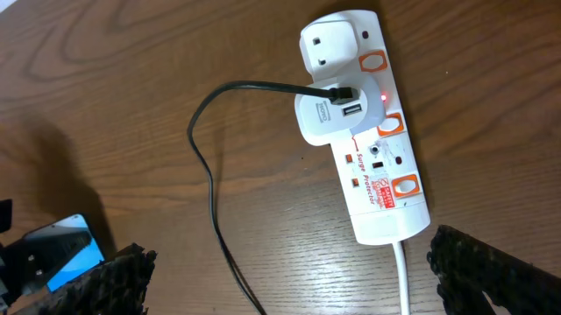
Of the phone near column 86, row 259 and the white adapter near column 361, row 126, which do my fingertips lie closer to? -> The white adapter is the closer one.
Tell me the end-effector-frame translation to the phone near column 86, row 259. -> It's 27.1 cm left, 22.5 cm down and 22.6 cm forward.
